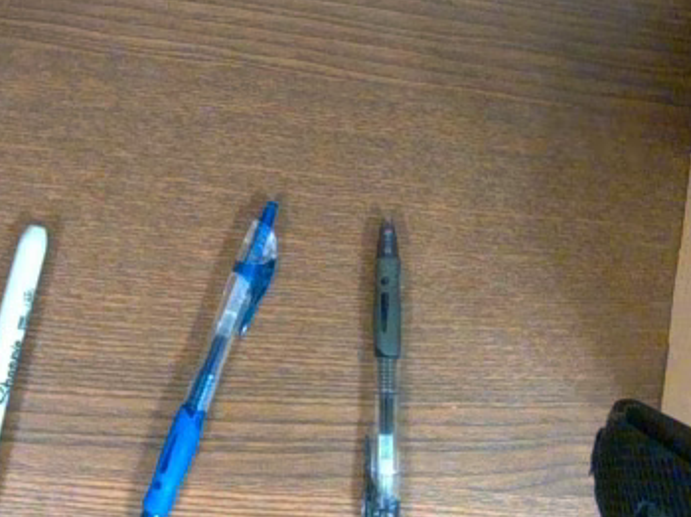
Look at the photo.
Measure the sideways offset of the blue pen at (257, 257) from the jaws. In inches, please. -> 0.6 inches to the left
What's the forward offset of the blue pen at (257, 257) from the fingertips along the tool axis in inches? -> 6.1 inches
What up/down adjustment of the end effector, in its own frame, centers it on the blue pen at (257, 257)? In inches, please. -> 2.4 inches down
